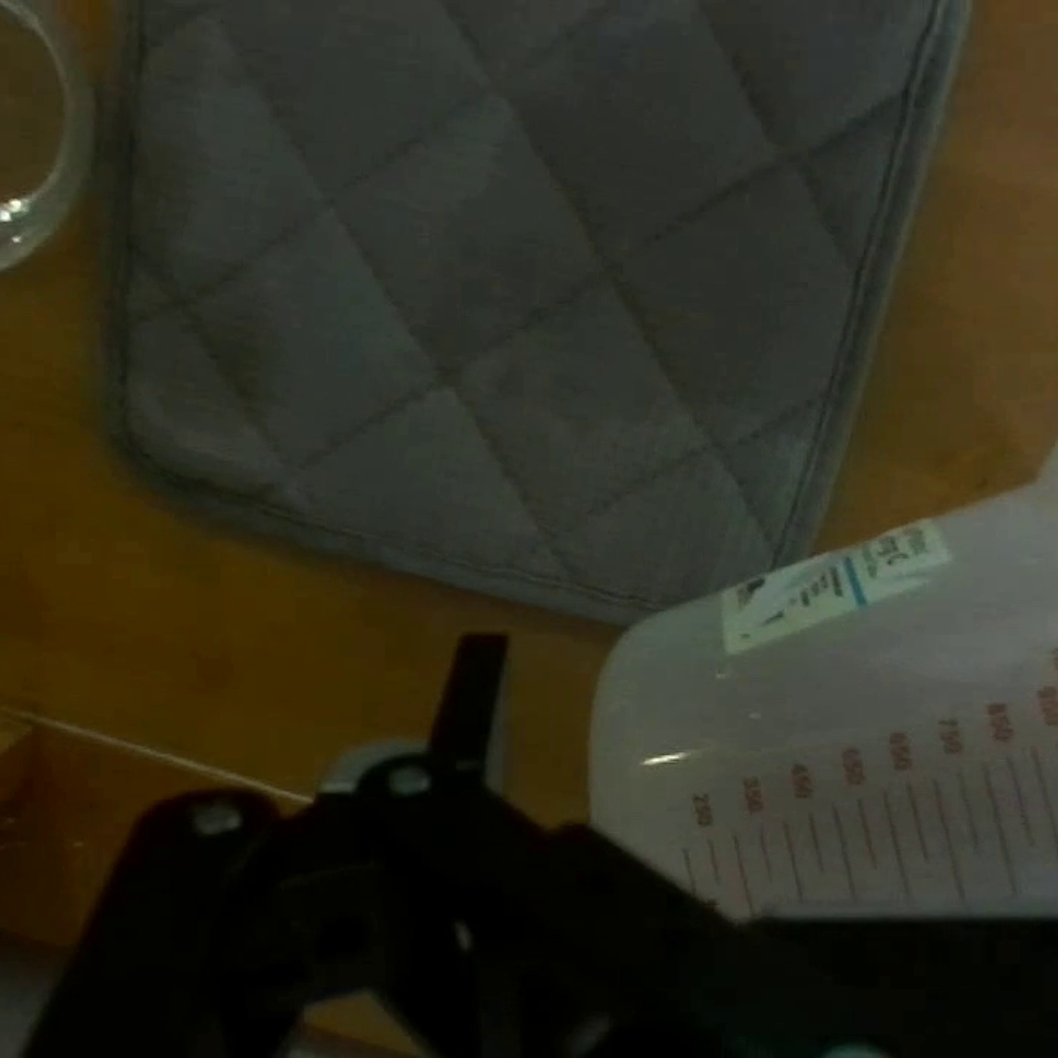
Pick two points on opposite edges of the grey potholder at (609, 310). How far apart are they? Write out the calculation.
Real size ≈ 21.0 cm
Endpoints: (113, 310), (882, 310)
Apparent size = 882 − 113 = 769 px
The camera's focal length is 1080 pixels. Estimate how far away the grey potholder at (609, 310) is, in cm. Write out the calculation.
Distance = focal length × real size ÷ apparent size = 1080 × 21.0 ÷ 769 = 29.5 cm
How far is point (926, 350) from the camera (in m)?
0.288
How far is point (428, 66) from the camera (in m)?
0.275
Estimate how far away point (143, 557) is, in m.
0.325
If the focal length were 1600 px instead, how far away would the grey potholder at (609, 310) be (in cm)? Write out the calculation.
Distance = focal length × real size ÷ apparent size = 1600 × 21.0 ÷ 769 = 43.7 cm
